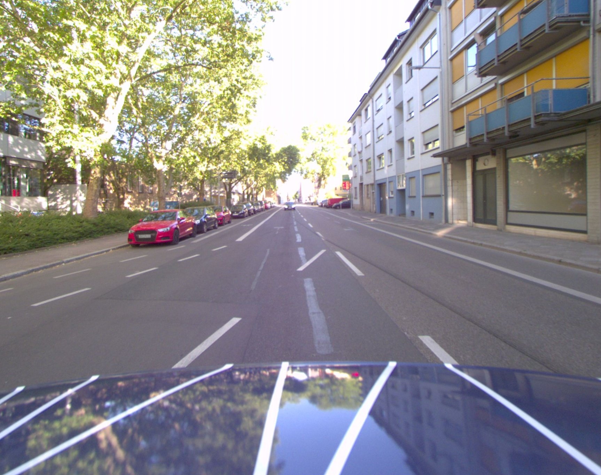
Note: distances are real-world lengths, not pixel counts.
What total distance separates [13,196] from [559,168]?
34.9 metres

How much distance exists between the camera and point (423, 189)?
20853 millimetres

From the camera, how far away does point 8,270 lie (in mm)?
8378

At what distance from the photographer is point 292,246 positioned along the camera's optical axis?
11.8 meters

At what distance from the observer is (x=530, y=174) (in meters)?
13.0

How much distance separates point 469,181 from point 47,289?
1658 centimetres

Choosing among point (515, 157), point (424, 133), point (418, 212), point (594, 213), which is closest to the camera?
point (594, 213)

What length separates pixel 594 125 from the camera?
29.6 ft

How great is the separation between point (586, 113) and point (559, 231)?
4050 millimetres

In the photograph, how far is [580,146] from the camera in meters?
9.73

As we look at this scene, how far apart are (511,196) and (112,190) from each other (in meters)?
44.4

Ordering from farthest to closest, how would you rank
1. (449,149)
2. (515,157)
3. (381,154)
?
1. (381,154)
2. (449,149)
3. (515,157)

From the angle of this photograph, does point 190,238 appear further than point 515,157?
Yes

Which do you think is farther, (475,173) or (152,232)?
(475,173)

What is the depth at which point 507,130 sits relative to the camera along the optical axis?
10478mm

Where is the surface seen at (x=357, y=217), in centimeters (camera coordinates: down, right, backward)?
(-194, 520, -2982)

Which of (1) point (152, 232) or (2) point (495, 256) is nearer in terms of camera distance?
(2) point (495, 256)

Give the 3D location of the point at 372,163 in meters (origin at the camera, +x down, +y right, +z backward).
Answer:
(-7.89, 7.53, -33.14)

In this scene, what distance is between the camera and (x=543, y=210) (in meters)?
13.2

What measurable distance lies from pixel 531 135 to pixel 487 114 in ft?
5.33

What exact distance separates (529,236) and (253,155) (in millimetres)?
25980

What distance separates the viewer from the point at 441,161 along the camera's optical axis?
1812 cm

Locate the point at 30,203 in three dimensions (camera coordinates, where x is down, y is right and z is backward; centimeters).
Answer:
(-286, -2231, -2498)
